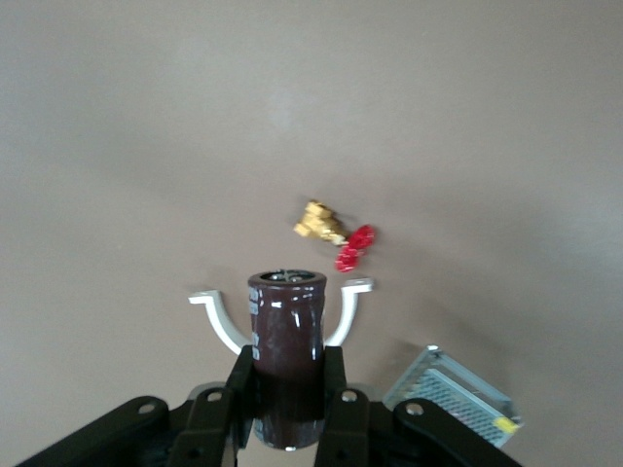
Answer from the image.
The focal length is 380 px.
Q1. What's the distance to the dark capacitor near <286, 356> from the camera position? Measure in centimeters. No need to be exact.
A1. ~13 cm.

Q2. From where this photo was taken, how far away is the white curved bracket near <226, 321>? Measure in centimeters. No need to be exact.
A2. ~43 cm.

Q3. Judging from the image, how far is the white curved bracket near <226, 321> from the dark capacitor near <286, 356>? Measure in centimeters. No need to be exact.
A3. ~31 cm.

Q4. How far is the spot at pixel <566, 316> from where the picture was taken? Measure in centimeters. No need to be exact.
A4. ~36 cm.

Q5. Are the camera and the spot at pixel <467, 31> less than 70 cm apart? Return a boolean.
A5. True

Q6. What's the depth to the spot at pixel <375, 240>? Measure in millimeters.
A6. ~383 mm.

